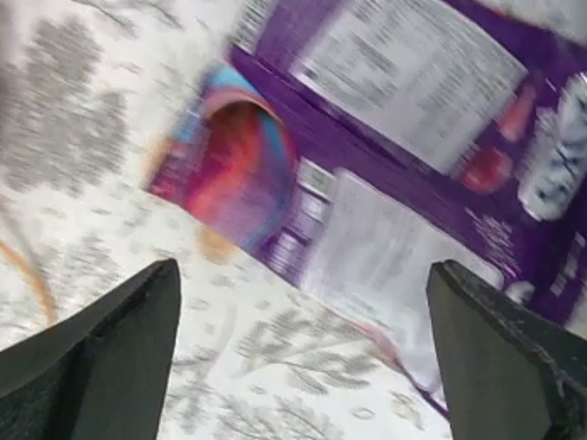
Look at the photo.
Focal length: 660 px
What's the z-distance of the purple packet at column 420, row 117 from the camera? (in inches)
Approximately 8.2 in.
what is distance of pixel column 477, row 408 to the camera
(in inches)
Approximately 4.5 in.
Can you tell how far pixel column 460, row 417 is from the camera? (in inches)
Approximately 4.9 in.
distance from camera to pixel column 432, row 381? (in inches)
Approximately 8.9 in.
From where the camera is, is pixel column 557, row 381 the more distant one compared to pixel column 261, row 283? True or false?
False.
Is the distance from the camera to pixel column 100, row 352 smaller than the distance from the camera to pixel column 383, row 190? True or false?
True.
